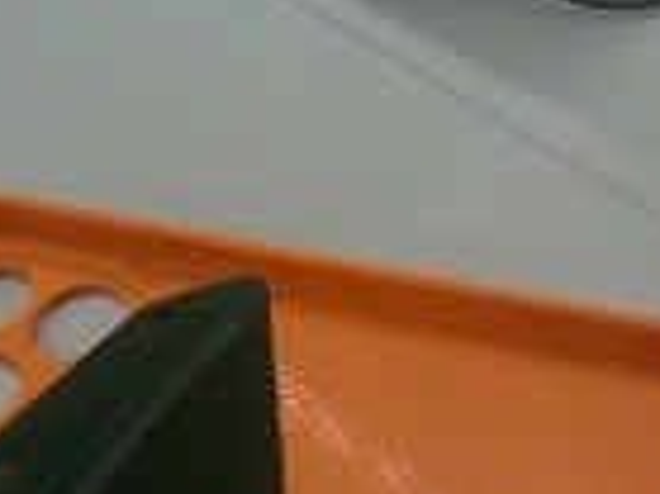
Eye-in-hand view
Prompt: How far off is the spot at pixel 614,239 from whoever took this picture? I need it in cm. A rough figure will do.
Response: About 18 centimeters

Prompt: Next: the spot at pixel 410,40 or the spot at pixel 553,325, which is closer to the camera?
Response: The spot at pixel 553,325

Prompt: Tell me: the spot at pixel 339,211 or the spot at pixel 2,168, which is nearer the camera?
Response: The spot at pixel 339,211

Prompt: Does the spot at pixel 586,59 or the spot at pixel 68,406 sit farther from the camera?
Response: The spot at pixel 586,59

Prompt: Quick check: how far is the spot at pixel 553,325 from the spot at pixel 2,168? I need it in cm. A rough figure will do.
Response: About 13 centimeters

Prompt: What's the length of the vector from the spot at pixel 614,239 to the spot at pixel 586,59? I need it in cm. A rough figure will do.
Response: About 5 centimeters

